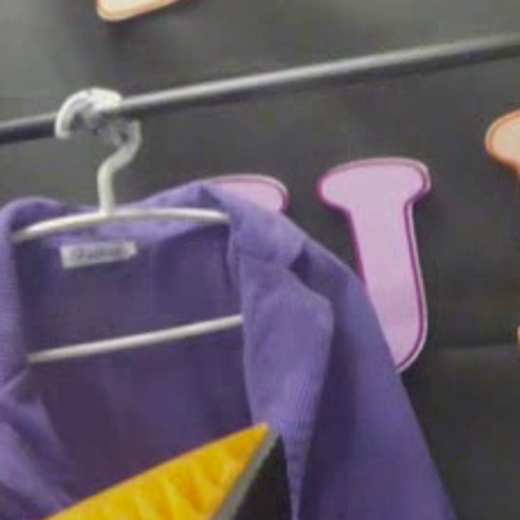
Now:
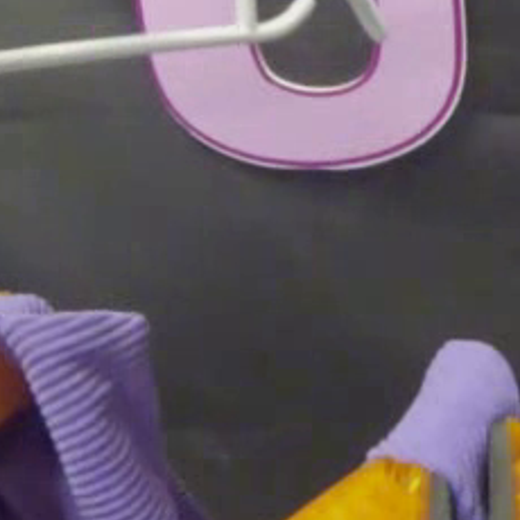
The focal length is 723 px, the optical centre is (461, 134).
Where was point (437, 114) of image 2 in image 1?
[409, 353]
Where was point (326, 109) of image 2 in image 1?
hidden
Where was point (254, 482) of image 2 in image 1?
out of view
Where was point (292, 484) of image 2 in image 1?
out of view
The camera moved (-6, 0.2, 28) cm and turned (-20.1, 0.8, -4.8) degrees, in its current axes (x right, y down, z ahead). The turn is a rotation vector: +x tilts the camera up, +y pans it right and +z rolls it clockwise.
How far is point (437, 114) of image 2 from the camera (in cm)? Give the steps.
Same point in image 1: (409, 353)
Lens distortion: too large to triangulate
Depth ≈ 54.3 cm
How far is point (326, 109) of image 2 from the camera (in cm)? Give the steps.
Same point in image 1: hidden, so can't triangulate
Depth ≈ 54.5 cm
